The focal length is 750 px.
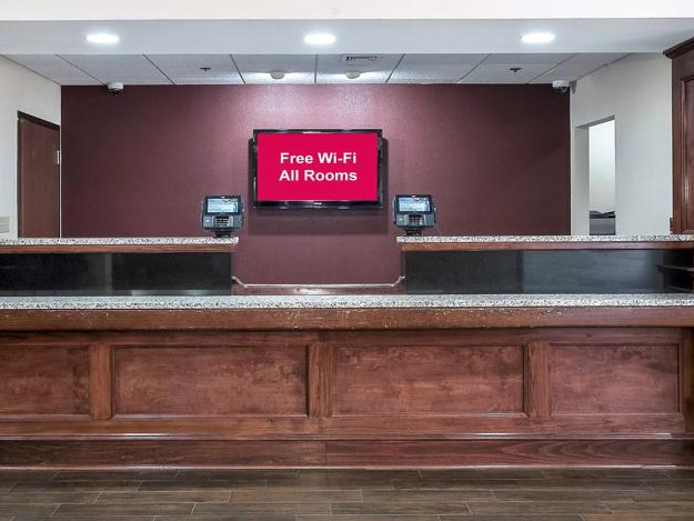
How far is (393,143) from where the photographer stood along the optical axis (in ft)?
21.9

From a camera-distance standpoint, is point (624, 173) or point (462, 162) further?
point (462, 162)

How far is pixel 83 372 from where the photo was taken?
12.6 feet

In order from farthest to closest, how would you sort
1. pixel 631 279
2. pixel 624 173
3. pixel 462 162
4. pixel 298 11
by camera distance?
1. pixel 462 162
2. pixel 624 173
3. pixel 631 279
4. pixel 298 11

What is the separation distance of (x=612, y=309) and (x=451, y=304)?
2.70 feet

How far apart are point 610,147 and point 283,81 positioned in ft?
12.8

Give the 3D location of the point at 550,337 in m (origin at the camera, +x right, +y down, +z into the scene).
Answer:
(1.05, 0.39, 4.00)

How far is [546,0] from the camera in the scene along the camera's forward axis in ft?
11.8

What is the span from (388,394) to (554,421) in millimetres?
872

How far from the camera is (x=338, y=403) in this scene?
3.96m

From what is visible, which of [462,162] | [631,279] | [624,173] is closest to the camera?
[631,279]

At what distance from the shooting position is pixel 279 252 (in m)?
6.67

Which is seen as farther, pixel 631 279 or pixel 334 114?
pixel 334 114

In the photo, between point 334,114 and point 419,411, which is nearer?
point 419,411

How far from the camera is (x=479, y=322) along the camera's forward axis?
3.86 metres

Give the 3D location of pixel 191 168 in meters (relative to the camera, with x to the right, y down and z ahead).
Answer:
(-1.39, -0.82, 6.59)

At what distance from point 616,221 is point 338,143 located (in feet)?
7.71

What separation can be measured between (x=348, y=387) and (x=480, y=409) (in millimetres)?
700

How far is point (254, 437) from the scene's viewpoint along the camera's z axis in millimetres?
3911

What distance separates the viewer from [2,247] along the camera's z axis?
12.8 feet

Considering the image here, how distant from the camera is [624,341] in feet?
13.2

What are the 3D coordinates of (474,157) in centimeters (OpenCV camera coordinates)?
(114, -93, 677)

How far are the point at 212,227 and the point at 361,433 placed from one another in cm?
136
